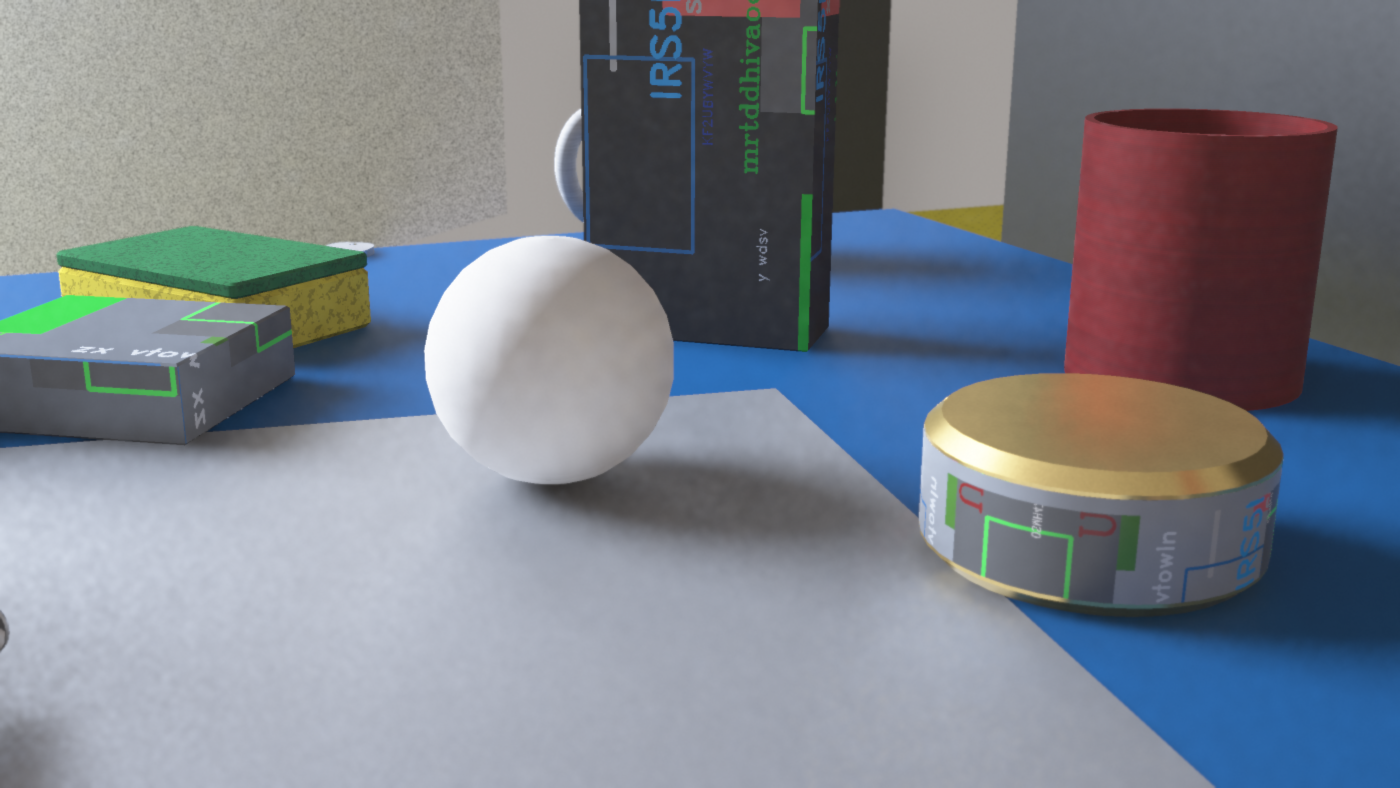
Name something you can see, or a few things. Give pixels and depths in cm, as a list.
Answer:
- ball (549, 360): 36.6 cm
- mug (1199, 249): 45.8 cm

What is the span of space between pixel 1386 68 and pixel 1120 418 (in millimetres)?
358

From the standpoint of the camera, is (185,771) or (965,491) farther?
(965,491)

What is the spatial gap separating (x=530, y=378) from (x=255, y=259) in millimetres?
229

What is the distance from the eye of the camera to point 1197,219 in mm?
456

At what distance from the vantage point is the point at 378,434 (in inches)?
17.56

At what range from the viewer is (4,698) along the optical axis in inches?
11.38

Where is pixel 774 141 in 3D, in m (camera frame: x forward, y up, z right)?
(0.520, 0.091, 0.027)

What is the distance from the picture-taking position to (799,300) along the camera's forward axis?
21.04 inches

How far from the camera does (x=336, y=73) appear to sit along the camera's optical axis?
179.99 inches

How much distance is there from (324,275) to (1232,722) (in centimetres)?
37.8

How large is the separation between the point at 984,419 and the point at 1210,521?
0.193ft

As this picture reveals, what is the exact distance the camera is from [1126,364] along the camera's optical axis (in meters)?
0.480

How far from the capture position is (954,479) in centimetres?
33.8

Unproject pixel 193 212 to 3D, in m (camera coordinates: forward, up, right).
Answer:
(4.088, 0.516, -1.441)

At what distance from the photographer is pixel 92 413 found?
1.434ft

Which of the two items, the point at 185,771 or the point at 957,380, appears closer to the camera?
the point at 185,771

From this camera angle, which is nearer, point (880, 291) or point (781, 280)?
point (781, 280)
